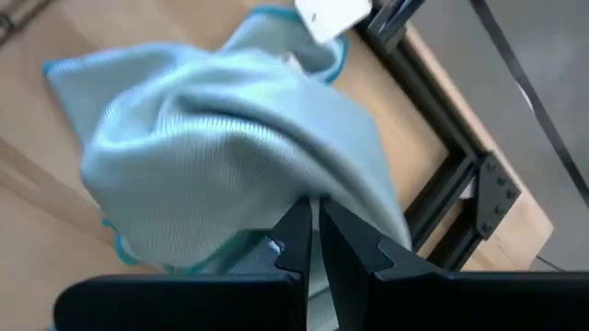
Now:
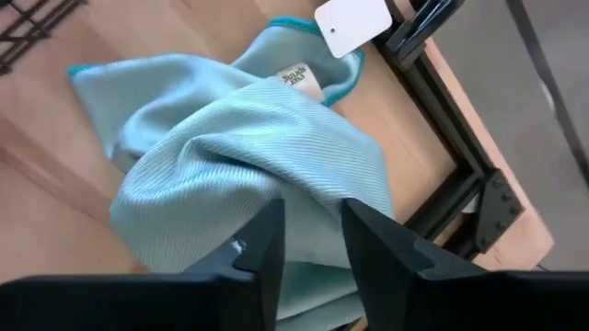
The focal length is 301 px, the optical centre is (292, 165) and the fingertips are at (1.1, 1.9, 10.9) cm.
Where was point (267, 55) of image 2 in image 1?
[251, 43]
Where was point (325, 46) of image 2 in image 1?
[307, 34]
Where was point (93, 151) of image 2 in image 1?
[75, 155]
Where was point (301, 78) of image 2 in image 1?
[286, 63]
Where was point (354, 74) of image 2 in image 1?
[339, 60]
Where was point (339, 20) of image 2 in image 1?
[320, 6]
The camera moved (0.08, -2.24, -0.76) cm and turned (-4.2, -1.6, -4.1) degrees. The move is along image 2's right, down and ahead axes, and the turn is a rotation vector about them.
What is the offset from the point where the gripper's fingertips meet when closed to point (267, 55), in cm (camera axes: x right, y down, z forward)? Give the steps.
In image 1: (251, 43)
Lens distortion: small
With the camera's turn undone = (251, 43) rotated by (4.2, 1.6, 4.1) degrees = (268, 14)
Parallax in y = 14 - 55 = -41 px
Pixels from centre = 14 - 165 = -151 px
Depth = (focal length · move down - pixels from centre · move ahead) / parallax = (301 · (-2.24) - (-151) · (-0.76)) / (-41) = (-674.24 - 114.76) / (-41) = -789 / (-41) = 19.2 cm
Right of the camera = (x - centre x) · depth / focal length = (267 - 292) · 19.2 / 301 = -1.6 cm
Down from the camera = (y - centre y) · depth / focal length = (55 - 165) · 19.2 / 301 = -7.0 cm
Offset = (right, down, depth) - fingertips = (-1.6, -7.0, 19.2) - (1.1, 1.9, 10.9) = (-2.7, -8.9, 8.3) cm
Between the fingers? no
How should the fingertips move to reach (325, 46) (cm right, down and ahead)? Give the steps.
In image 1: (307, 34)
Lens distortion: small
With the camera's turn undone = (307, 34) rotated by (4.2, 1.6, 4.1) degrees = (327, 8)
Parallax in y = 8 - 46 = -38 px
Pixels from centre = 8 - 165 = -157 px
Depth = (focal length · move down - pixels from centre · move ahead) / parallax = (301 · (-2.24) - (-157) · (-0.76)) / (-38) = (-674.24 - 119.32) / (-38) = -793.56 / (-38) = 20.9 cm
Right of the camera = (x - centre x) · depth / focal length = (325 - 292) · 20.9 / 301 = 2.3 cm
Down from the camera = (y - centre y) · depth / focal length = (46 - 165) · 20.9 / 301 = -8.3 cm
Offset = (right, down, depth) - fingertips = (2.3, -8.3, 20.9) - (1.1, 1.9, 10.9) = (1.2, -10.2, 10.0) cm
Between the fingers? no
